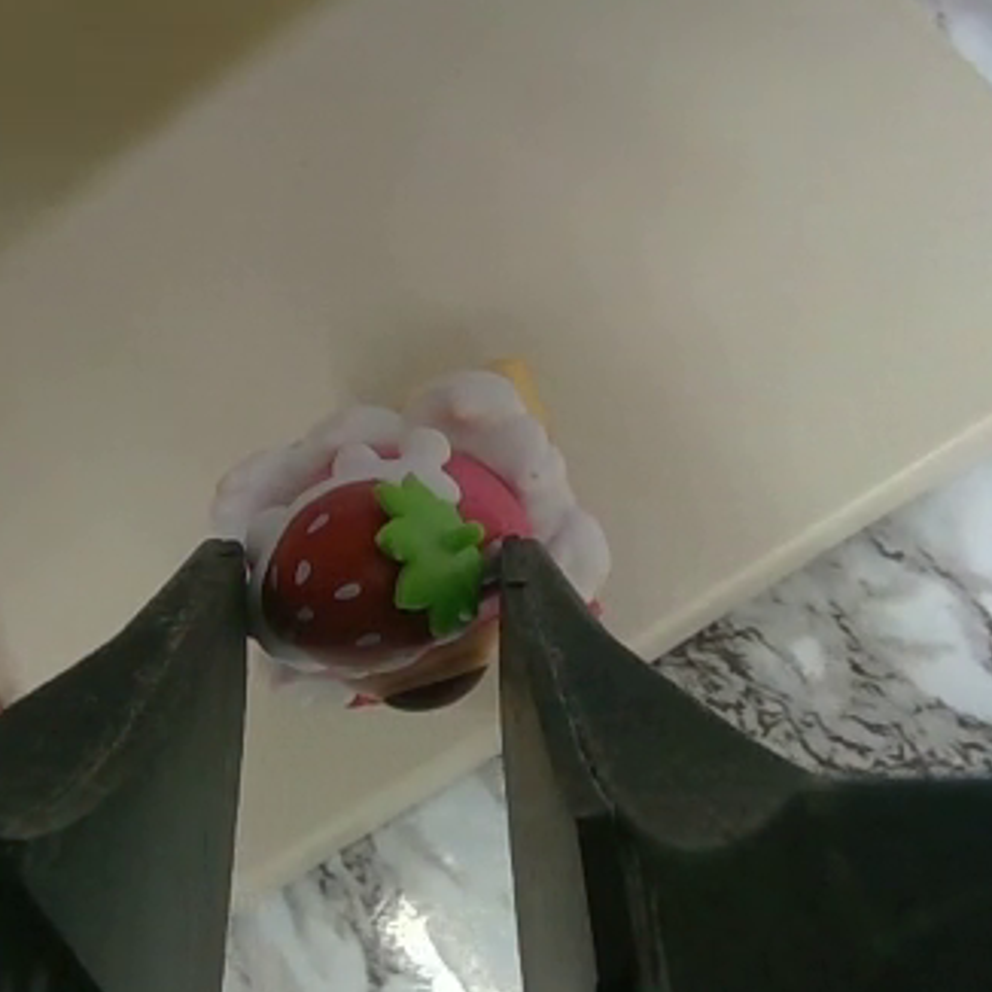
If the jaws kept going straight ahead, would they pass within 20 mm of the strawberry-capped figurine @ 372,521? True or false?
true

